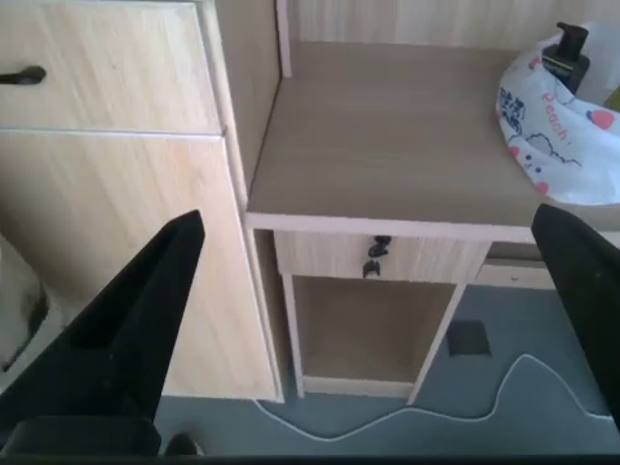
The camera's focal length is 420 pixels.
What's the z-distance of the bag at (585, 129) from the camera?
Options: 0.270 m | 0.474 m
0.474 m
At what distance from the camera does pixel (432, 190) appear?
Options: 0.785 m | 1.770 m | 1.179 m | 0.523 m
0.523 m
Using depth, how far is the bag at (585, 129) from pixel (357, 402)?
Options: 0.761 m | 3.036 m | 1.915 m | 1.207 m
0.761 m
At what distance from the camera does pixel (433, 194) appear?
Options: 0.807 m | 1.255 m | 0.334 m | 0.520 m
0.520 m
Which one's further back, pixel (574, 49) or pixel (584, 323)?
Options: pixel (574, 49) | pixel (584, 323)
pixel (574, 49)
